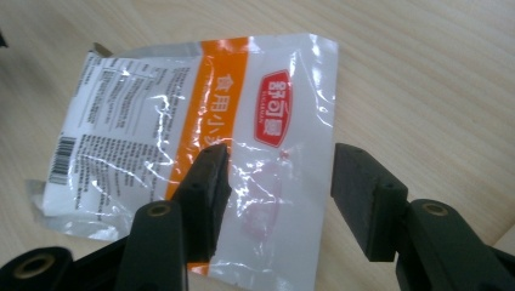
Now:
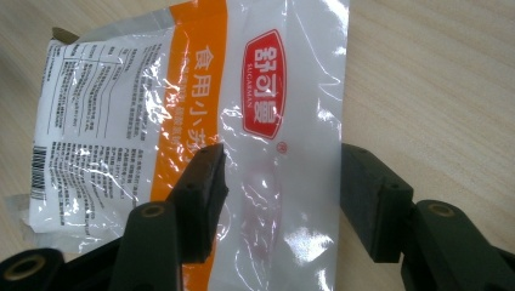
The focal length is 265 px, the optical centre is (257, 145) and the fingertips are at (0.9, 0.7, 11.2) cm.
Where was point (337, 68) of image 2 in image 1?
[329, 101]
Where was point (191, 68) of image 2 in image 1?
[212, 89]
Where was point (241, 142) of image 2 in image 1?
[251, 147]
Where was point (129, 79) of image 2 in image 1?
[160, 91]
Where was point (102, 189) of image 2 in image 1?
[124, 178]
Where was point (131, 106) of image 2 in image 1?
[160, 112]
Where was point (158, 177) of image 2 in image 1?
[176, 171]
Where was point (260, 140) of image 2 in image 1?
[267, 147]
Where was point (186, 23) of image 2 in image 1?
[212, 55]
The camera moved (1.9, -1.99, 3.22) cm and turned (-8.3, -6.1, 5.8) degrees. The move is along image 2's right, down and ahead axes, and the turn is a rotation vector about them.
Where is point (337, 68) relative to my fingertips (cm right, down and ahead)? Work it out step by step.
Match in image 1: (329, 101)
Lens distortion: small
Corrected for the turn = (329, 101) rotated by (8.3, 6.1, -5.8) degrees = (356, 49)
Disparity in x = 356 - 337 = 19 px
Pixels from centre = 356 - 257 = 99 px
Depth = (focal length · move right - pixels from centre · move ahead) / disparity = (265 · 1.9 - 99 · 3.22) / 19 = (503.5 - 318.78) / 19 = 184.72 / 19 = 9.7 cm
Right of the camera = (x - centre x) · depth / focal length = (337 - 257) · 9.7 / 265 = 2.9 cm
Down from the camera = (y - centre y) · depth / focal length = (68 - 145) · 9.7 / 265 = -2.8 cm
From the fingertips = (right, down, depth) - fingertips = (2.9, -2.8, 9.7) - (0.9, 0.7, 11.2) = (2.0, -3.5, -1.5) cm
If I closed now, would that point be between the fingertips? no
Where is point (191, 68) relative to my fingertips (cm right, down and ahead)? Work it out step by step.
Match in image 1: (212, 89)
Lens distortion: small
Corrected for the turn = (212, 89) rotated by (8.3, 6.1, -5.8) degrees = (232, 52)
Disparity in x = 232 - 191 = 41 px
Pixels from centre = 232 - 257 = -25 px
Depth = (focal length · move right - pixels from centre · move ahead) / disparity = (265 · 1.9 - (-25) · 3.22) / 41 = (503.5 - (-80.5)) / 41 = 584 / 41 = 14.2 cm
Right of the camera = (x - centre x) · depth / focal length = (191 - 257) · 14.2 / 265 = -3.5 cm
Down from the camera = (y - centre y) · depth / focal length = (68 - 145) · 14.2 / 265 = -4.1 cm
From the fingertips = (right, down, depth) - fingertips = (-3.5, -4.1, 14.2) - (0.9, 0.7, 11.2) = (-4.4, -4.8, 3.0) cm
If I closed now, would that point be between the fingertips? no
